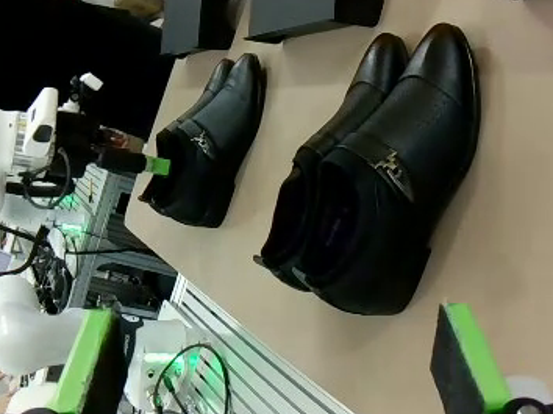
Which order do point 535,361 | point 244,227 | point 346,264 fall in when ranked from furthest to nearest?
1. point 244,227
2. point 346,264
3. point 535,361

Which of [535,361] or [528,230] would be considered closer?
[535,361]

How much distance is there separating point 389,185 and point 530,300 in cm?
14.2

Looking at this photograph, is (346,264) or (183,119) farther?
(183,119)

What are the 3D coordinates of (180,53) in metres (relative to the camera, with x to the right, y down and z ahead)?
(-0.179, -0.284, 1.016)

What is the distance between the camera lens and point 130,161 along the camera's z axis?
0.788m

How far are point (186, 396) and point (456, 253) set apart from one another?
2.455ft

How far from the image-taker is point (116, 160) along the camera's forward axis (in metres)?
0.776

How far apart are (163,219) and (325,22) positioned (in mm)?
541

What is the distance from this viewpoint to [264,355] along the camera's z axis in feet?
2.915

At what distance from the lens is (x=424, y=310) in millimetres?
468

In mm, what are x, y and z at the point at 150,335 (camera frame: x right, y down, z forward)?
(-245, 254, 1077)

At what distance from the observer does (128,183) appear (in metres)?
2.122

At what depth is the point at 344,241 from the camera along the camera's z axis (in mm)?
462

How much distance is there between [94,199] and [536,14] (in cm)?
193.9

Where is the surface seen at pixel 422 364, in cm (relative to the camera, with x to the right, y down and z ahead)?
(12.2, 13.3, 45.2)

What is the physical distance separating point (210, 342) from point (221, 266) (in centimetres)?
30.9

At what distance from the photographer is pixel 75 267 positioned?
2037 millimetres

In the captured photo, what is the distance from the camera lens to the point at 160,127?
3.873 ft

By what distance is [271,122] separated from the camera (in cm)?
78.0

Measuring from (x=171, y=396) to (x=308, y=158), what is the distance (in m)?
0.735

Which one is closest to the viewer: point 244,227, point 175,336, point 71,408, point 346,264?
point 71,408

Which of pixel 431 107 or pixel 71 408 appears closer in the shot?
pixel 71 408
